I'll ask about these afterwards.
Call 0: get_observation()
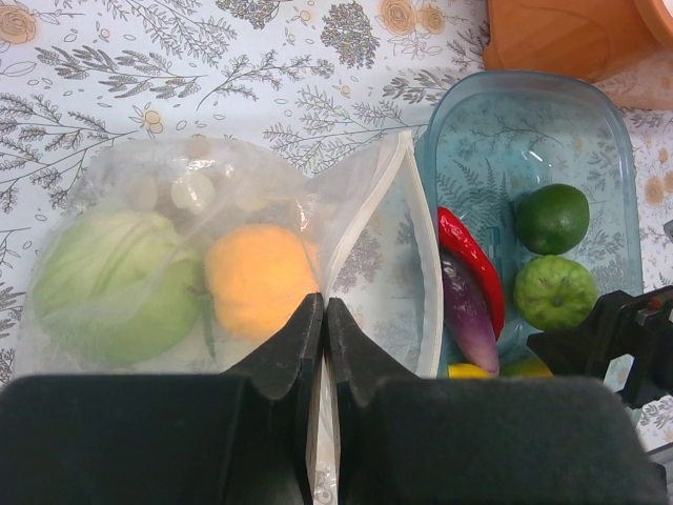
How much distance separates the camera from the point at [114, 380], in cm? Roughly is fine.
Approximately 3 cm
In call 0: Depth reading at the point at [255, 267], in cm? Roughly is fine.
Approximately 24 cm
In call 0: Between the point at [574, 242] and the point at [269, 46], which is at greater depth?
The point at [574, 242]
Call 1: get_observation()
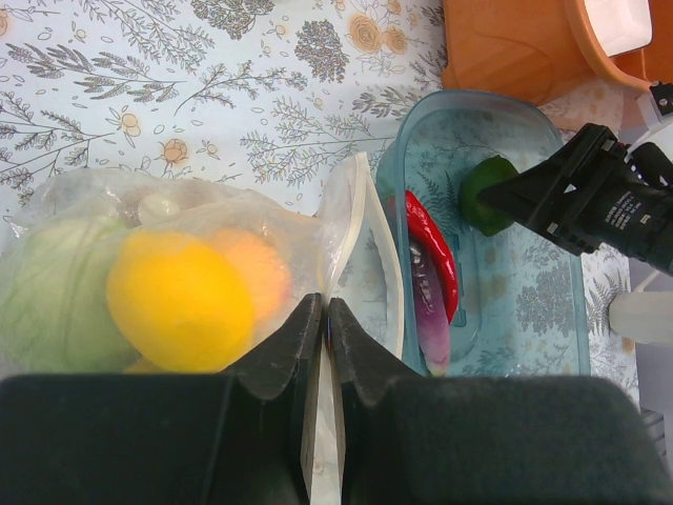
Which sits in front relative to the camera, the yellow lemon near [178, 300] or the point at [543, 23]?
The yellow lemon near [178, 300]
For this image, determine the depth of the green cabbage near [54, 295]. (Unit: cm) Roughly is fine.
Approximately 22 cm
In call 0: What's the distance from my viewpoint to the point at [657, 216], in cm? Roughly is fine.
Approximately 55 cm
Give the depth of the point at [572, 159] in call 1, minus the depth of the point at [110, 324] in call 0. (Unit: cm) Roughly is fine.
11 cm
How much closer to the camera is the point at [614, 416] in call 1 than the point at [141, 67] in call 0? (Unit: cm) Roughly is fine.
28 cm
